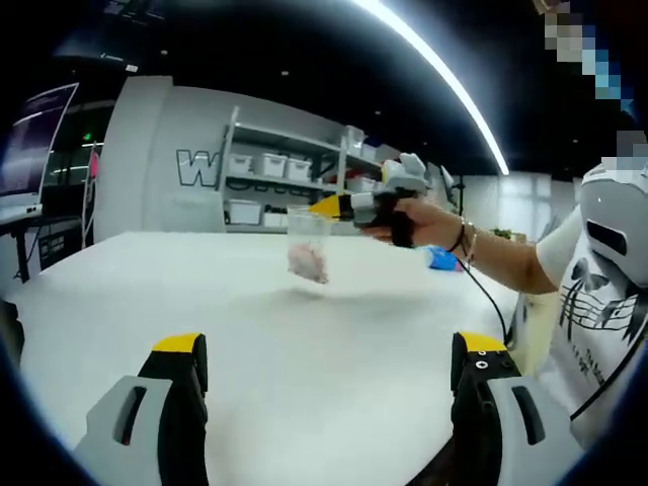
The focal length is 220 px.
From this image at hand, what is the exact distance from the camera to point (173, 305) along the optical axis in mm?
229

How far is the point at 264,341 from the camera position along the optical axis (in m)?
0.199

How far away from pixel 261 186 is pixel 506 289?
3.443m

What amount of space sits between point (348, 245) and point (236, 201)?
2173 millimetres

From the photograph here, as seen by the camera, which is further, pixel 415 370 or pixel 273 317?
pixel 273 317

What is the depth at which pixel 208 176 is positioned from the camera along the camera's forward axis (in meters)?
2.784

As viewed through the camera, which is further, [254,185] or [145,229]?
[254,185]

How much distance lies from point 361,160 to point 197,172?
2.719m

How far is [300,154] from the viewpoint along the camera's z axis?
3412 millimetres

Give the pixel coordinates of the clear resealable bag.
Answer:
(307, 243)

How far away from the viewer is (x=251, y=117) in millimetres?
2937

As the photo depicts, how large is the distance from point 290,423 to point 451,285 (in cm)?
49.4

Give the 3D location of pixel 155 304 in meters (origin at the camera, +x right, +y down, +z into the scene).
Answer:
(-0.239, 0.083, 0.217)

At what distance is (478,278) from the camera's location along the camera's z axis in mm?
548

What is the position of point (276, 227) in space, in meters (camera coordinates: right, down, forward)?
(-0.737, -0.242, 3.007)

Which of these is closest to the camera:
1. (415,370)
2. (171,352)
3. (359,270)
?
(171,352)

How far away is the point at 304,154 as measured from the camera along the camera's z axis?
11.296ft

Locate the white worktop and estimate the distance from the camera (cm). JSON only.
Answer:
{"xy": [304, 344], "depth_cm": 20.4}

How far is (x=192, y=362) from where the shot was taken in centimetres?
6.9
